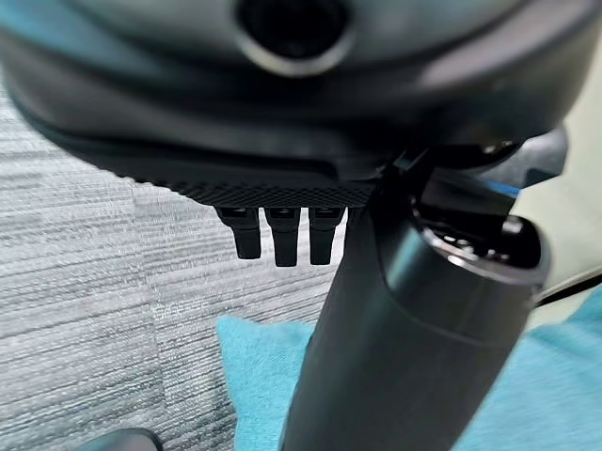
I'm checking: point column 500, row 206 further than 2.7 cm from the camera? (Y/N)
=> Y
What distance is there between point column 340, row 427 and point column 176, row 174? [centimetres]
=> about 8 cm
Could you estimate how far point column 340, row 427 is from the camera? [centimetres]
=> about 8 cm
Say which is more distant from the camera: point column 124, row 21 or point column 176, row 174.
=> point column 176, row 174
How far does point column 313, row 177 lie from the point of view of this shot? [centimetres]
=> about 7 cm
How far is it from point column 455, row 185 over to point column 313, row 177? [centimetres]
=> about 3 cm
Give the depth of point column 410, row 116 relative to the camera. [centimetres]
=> about 5 cm
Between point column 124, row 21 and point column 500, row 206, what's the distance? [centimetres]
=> about 8 cm
